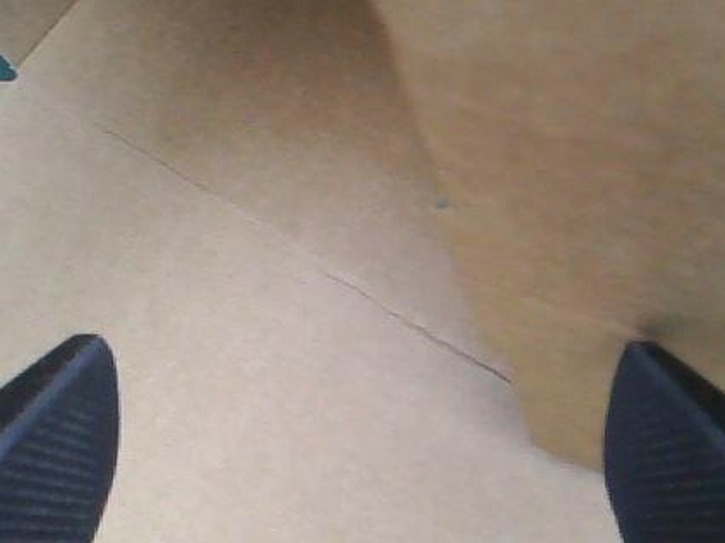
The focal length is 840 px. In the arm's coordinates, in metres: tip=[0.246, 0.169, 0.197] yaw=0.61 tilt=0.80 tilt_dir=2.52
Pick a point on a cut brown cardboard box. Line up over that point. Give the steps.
Cut brown cardboard box: at (196, 182)
Where the gripper would land: (497, 454)
Offset right in the image: about -0.099 m
Offset up in the image: about 0.087 m
Image right, in the arm's axes = (cos(yaw), sin(yaw)) = (cos(0.61), sin(0.61)) = (0.820, 0.573)
Image up, in the arm's axes = (-sin(yaw), cos(yaw)) = (-0.573, 0.820)
Move = offset right * image right + offset up * image up = -0.099 * (0.820, 0.573) + 0.087 * (-0.573, 0.820) = (-0.131, 0.015) m
Goal = tip + move = (0.246, 0.169) + (-0.131, 0.015) = (0.115, 0.184) m
Distance to move = sqrt((-0.131)^2 + 0.015^2) = 0.132 m
Lined up already (within 0.02 m)? 0.132 >= 0.02, so no
